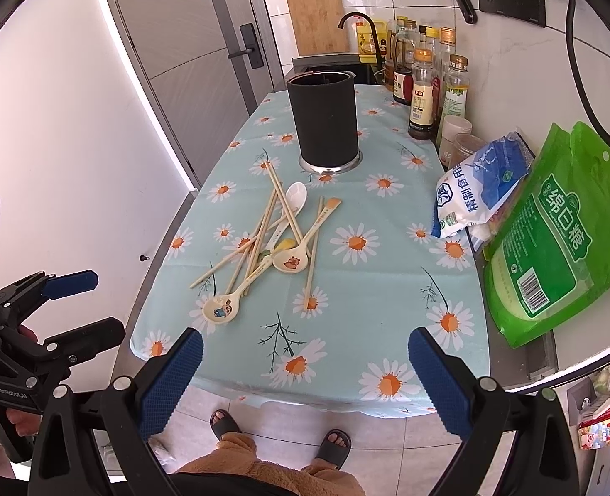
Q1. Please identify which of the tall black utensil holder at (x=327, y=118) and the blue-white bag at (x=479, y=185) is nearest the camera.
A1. the blue-white bag

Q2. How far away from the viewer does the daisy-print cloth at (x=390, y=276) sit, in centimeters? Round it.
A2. 30cm

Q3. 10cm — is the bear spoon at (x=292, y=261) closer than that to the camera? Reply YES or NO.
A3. NO

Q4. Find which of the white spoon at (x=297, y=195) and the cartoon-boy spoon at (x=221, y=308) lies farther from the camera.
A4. the white spoon

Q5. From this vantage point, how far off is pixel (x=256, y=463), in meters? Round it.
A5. 0.29m

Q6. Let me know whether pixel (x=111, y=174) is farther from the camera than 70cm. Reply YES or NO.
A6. YES

